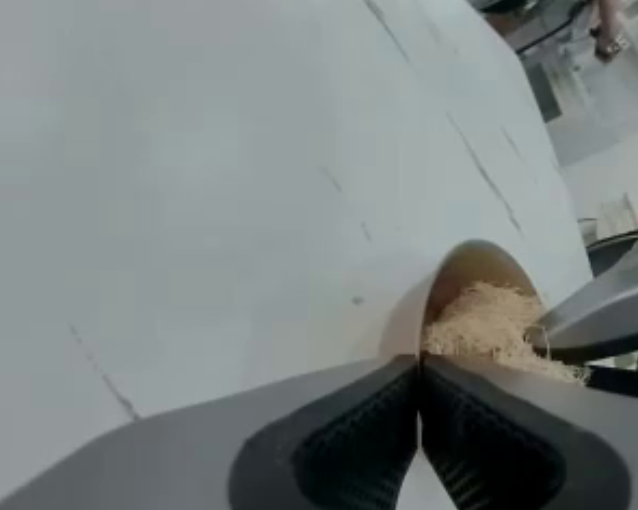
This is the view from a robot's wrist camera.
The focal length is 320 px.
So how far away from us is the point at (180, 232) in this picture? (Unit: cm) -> 12.4cm
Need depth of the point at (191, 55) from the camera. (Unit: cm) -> 13.9cm
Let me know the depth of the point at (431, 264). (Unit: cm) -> 19.2cm
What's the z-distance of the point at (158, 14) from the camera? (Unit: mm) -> 133mm
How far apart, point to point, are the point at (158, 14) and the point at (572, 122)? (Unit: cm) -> 226.0cm
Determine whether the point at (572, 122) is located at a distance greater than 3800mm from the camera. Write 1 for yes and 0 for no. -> 0
